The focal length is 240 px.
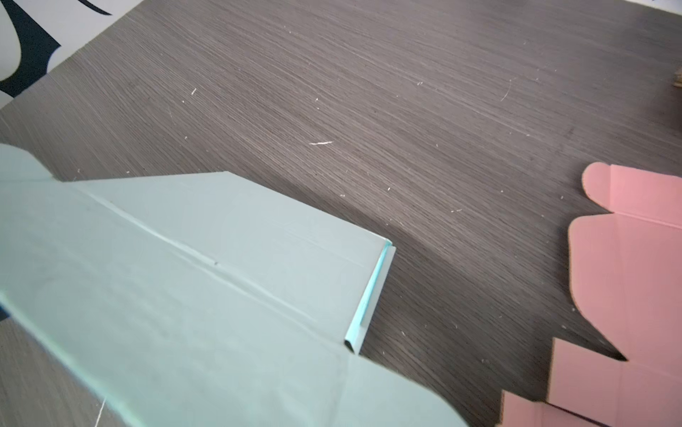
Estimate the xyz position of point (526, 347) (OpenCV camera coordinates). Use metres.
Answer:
(0.138, 0.084, 0.163)

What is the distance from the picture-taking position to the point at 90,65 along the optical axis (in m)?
0.36

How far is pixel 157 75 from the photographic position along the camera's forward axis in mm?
324

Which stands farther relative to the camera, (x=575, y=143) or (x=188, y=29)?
(x=188, y=29)

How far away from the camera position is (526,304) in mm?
171

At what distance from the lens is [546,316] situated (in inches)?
6.59

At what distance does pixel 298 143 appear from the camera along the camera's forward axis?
250mm

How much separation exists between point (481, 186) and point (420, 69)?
143mm

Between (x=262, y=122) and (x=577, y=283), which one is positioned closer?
(x=577, y=283)

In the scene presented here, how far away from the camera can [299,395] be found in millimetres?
98

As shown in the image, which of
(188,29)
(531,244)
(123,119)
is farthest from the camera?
(188,29)

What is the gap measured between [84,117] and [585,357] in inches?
21.63

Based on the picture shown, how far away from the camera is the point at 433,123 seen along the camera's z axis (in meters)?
0.23

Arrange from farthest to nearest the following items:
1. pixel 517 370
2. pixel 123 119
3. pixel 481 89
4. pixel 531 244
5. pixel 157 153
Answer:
pixel 123 119 > pixel 157 153 > pixel 481 89 > pixel 531 244 > pixel 517 370

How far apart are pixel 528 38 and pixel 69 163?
54.3 cm

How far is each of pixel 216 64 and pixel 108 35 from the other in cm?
22.6

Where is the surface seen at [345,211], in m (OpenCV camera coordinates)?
(0.018, -0.004, 0.216)

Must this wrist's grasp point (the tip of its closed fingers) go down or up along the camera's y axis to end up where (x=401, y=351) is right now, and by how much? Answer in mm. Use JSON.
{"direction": "down", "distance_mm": 41}

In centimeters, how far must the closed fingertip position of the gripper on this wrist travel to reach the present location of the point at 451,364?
12.2

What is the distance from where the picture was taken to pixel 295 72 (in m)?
0.29

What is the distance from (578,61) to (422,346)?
0.30 metres

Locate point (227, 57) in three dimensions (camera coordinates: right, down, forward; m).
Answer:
(-0.130, -0.196, 0.316)

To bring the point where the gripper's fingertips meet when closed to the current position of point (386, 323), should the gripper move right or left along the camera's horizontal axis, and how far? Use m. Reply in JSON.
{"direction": "right", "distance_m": 0.047}

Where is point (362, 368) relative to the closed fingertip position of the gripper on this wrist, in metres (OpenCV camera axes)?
(0.024, 0.037, 0.051)

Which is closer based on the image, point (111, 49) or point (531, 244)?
point (531, 244)

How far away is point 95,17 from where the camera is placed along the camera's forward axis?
1.381ft

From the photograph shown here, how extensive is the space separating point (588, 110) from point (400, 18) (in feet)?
0.71
